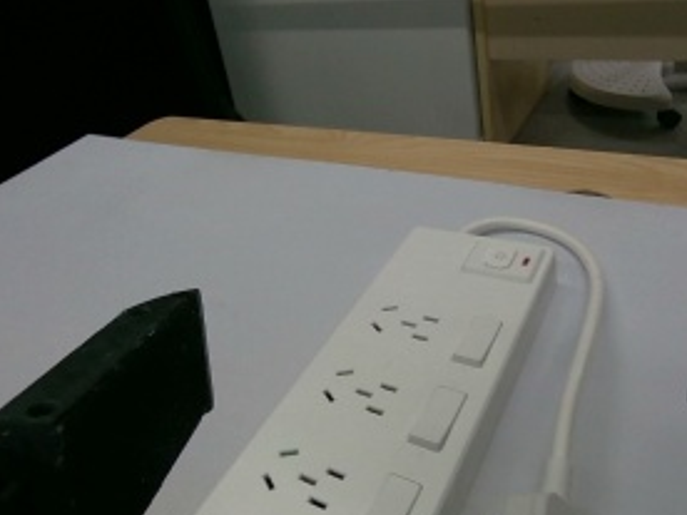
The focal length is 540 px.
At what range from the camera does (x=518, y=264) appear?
0.891ft

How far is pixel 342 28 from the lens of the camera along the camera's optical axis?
4.886 feet

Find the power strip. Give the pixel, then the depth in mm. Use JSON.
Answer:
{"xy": [374, 411], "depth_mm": 223}

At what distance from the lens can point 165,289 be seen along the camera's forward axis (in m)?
0.38

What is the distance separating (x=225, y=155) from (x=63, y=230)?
5.93 inches

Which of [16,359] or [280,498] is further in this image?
[16,359]

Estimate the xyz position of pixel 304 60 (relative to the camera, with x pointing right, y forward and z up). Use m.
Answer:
(-0.107, 1.601, 0.568)

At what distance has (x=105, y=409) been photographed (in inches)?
2.74

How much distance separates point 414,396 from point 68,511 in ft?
0.57

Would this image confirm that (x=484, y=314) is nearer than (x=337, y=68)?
Yes

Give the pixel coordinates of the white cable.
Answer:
[586,339]

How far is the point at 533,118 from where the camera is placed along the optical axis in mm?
1729

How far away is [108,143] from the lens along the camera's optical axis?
2.053 ft

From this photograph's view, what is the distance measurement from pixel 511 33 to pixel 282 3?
632 millimetres

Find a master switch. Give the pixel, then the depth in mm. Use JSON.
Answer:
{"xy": [506, 259], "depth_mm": 275}

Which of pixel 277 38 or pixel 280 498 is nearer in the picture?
pixel 280 498

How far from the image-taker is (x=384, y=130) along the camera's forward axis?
1613 mm

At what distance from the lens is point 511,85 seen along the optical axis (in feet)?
5.05

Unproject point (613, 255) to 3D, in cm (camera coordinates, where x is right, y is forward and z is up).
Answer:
(15.6, 29.8, 0.2)

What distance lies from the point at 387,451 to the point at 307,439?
35mm
